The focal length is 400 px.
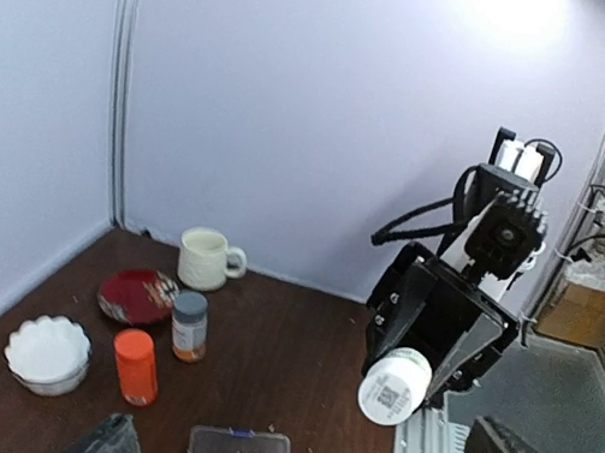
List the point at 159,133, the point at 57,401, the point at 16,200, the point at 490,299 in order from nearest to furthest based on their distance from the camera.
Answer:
the point at 490,299
the point at 57,401
the point at 16,200
the point at 159,133

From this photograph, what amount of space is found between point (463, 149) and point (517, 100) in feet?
0.47

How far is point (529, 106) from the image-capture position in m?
0.65

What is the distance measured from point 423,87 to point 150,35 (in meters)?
0.58

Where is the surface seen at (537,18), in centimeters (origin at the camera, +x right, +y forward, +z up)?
(42.4, 58.5, 37.9)

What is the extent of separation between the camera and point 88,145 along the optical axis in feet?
2.61

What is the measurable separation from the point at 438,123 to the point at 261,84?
349mm

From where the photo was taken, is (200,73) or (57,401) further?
(200,73)

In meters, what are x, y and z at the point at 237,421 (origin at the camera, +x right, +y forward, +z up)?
(-0.093, 0.531, -0.279)

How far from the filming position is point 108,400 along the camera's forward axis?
504 millimetres

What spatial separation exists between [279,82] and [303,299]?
437mm

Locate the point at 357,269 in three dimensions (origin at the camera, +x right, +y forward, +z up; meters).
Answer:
(0.121, 0.875, -0.094)

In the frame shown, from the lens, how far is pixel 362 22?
67.2cm

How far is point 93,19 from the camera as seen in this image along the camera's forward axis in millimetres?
677

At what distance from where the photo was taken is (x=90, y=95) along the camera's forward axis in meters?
0.75

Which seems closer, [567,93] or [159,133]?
[567,93]

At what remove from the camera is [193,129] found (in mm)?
841

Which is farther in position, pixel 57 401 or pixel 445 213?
pixel 445 213

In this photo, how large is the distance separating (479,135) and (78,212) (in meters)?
0.85

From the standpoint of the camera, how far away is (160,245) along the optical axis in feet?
2.89

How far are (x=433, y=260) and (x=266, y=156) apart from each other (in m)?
0.60

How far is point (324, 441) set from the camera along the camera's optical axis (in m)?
0.52

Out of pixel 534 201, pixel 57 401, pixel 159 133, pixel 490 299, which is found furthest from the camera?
pixel 159 133
